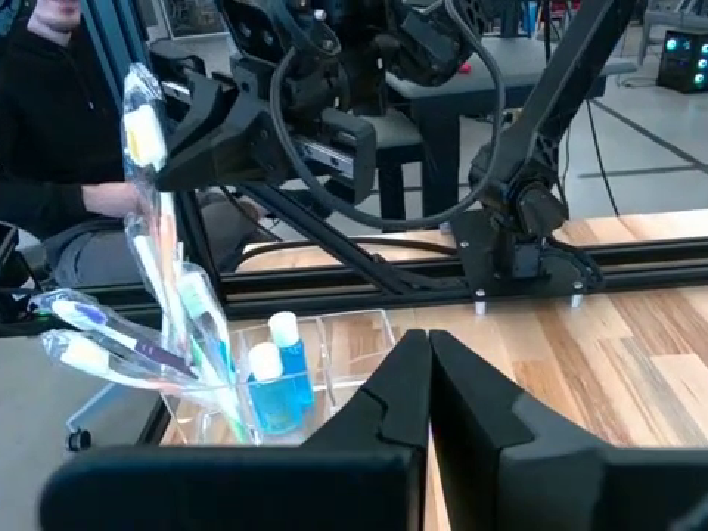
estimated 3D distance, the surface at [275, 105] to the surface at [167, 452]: 0.274 meters.
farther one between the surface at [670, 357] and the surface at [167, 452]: The surface at [670, 357].
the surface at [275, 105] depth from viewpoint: 0.285 meters.
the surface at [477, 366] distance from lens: 0.084 meters.
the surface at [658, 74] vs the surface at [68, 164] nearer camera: The surface at [68, 164].
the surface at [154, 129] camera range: 0.268 meters.
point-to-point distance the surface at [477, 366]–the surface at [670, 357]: 0.451 meters.
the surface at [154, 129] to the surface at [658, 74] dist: 5.393 meters.
